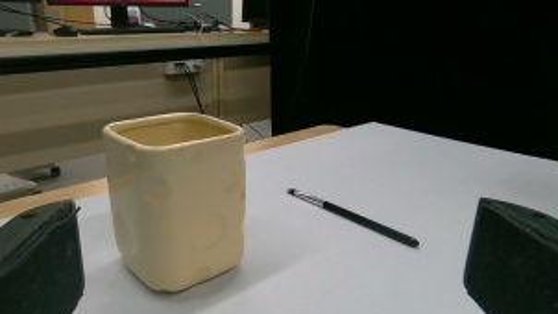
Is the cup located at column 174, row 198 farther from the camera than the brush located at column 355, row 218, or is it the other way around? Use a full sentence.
Measured from the camera, the farther of the cup located at column 174, row 198 and the brush located at column 355, row 218 is the brush.

